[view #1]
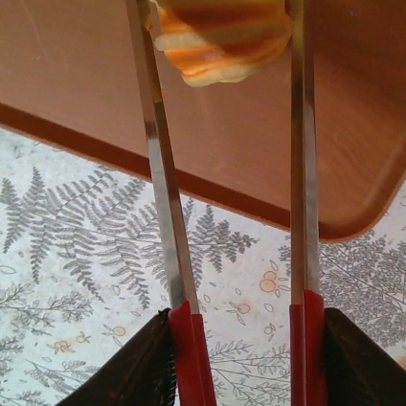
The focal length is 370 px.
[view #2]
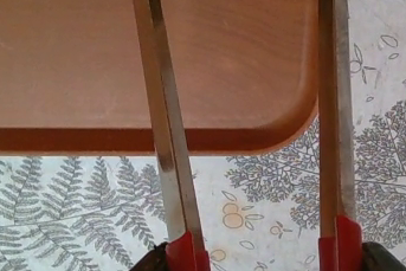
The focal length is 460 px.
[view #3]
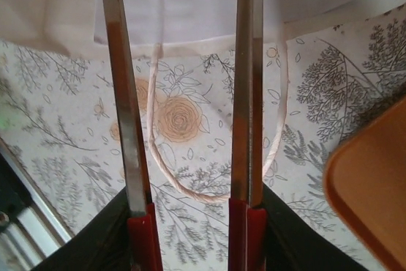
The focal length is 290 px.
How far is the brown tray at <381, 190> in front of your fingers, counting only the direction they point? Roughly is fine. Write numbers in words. Seventy-nine millimetres.
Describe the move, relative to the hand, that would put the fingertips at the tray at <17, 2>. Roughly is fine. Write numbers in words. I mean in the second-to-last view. Left: one hundred eight millimetres, up: twenty-four millimetres and forward: one hundred thirty-one millimetres.
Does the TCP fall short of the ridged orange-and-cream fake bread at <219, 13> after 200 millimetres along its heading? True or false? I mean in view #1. False.
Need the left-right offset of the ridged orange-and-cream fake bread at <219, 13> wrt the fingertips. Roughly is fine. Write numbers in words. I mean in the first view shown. Left: nine millimetres.
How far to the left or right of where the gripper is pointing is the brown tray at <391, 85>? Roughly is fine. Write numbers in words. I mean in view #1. Right: eighty-three millimetres.
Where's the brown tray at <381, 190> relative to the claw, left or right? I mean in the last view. Right.
